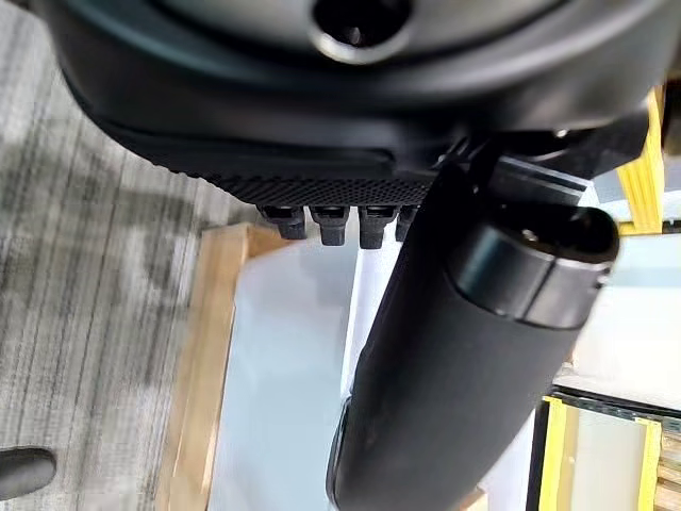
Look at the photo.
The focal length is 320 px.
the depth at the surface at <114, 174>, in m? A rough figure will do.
0.52 metres
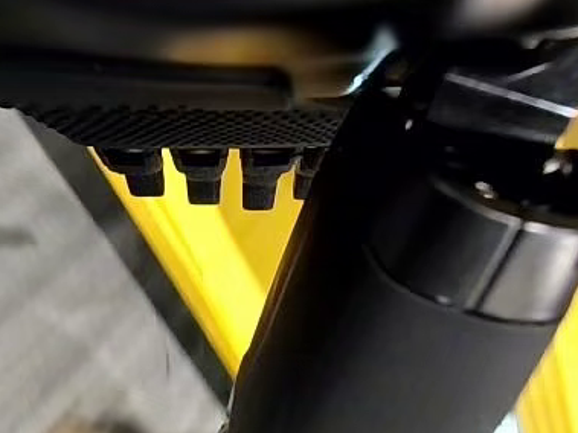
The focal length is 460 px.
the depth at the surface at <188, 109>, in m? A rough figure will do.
0.07 metres
